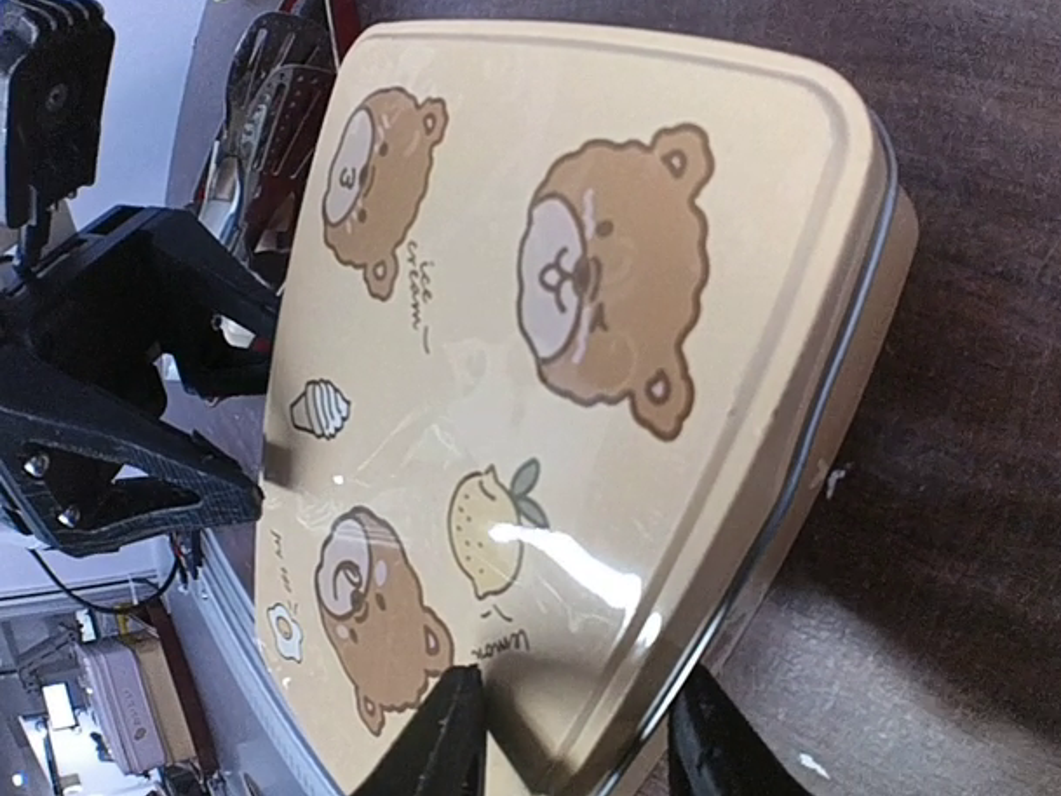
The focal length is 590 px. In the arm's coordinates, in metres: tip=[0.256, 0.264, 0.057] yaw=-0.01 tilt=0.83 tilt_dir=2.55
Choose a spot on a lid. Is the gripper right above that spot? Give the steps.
Lid: pixel (575, 267)
Spot straight below the gripper: (575, 692)
Gap right in the image ≈ 0.008 m
Gap up in the image ≈ 0.069 m
Image right, in the arm's axes = (cos(yaw), sin(yaw)) = (cos(-0.01), sin(-0.01)) = (1.000, -0.010)
Image up, in the arm's axes = (-sin(yaw), cos(yaw)) = (0.010, 1.000)
Move = gap right · image right + gap up · image up = 0.008 · (1.000, -0.010) + 0.069 · (0.010, 1.000) = (0.009, 0.069) m
Goal = tip + move = (0.256, 0.264) + (0.009, 0.069) = (0.265, 0.333) m
Length of the move = √(0.009² + 0.069²) = 0.070 m
Lined up (within 0.02 m)? 0.070 ≥ 0.02, so no
